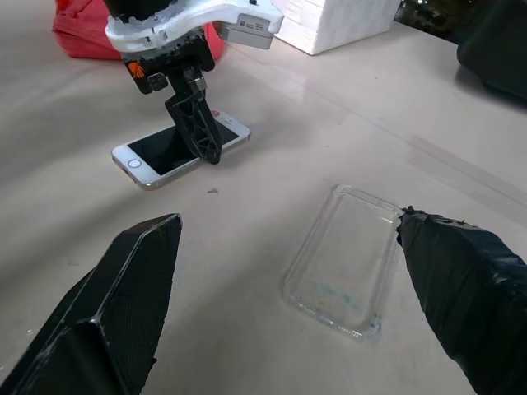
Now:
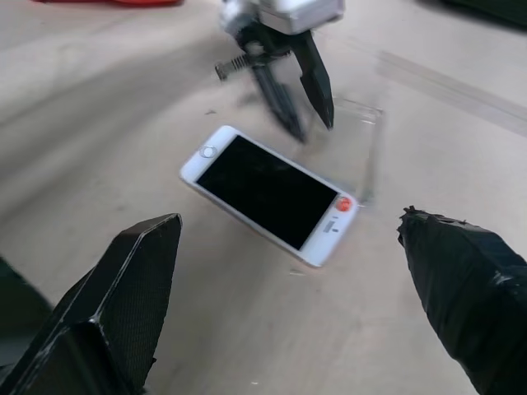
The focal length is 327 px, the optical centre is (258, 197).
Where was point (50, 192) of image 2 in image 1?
[17, 268]
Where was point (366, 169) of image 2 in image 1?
[377, 283]
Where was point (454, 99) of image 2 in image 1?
[491, 202]
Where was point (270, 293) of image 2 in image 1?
out of view
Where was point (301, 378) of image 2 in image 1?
out of view
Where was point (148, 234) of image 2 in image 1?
on the gripper
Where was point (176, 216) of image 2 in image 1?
on the gripper
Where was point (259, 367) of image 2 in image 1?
out of view
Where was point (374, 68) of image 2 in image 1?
[402, 156]
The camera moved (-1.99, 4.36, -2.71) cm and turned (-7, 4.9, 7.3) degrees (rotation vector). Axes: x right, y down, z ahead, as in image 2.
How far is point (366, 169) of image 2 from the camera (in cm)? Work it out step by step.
Match in image 1: (377, 283)
Lens distortion: small
With the camera's turn undone = (377, 283) rotated by (7, -4.9, -7.3) degrees = (351, 227)
Parallax in y = 227 - 169 = 58 px
Pixels from centre = 227 - 197 = 30 px
Depth = (focal length * move down - pixels from centre * move ahead) / parallax = (327 * 4.36 - 30 * (-2.71)) / 58 = (1425.72 - (-81.3)) / 58 = 1507.02 / 58 = 26.0 cm
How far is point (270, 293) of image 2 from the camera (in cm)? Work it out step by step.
Match in image 1: out of view, so can't triangulate
Depth ~ 19.1 cm
